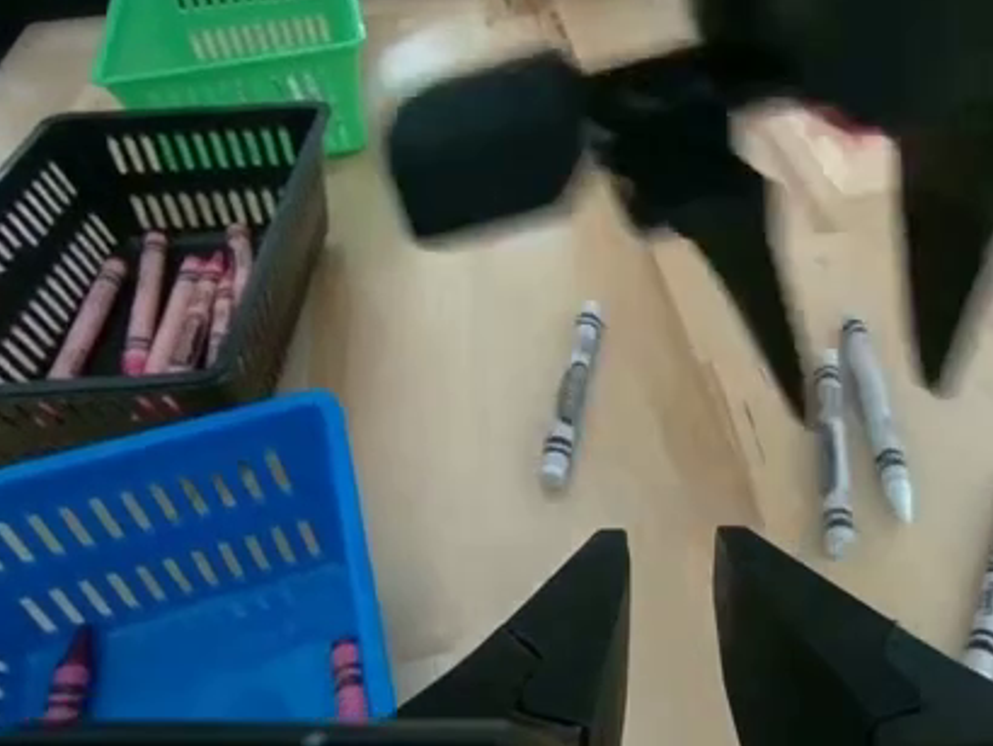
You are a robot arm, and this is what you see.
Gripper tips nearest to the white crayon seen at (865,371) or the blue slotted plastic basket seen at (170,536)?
the blue slotted plastic basket
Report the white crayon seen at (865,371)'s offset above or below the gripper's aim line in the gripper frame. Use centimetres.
down 2.3 cm
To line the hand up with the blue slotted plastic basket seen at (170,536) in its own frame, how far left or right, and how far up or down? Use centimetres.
left 12.3 cm / down 4.4 cm
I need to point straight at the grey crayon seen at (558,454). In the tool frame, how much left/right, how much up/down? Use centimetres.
left 2.6 cm / down 4.3 cm
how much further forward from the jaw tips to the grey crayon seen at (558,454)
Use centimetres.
13.7 cm
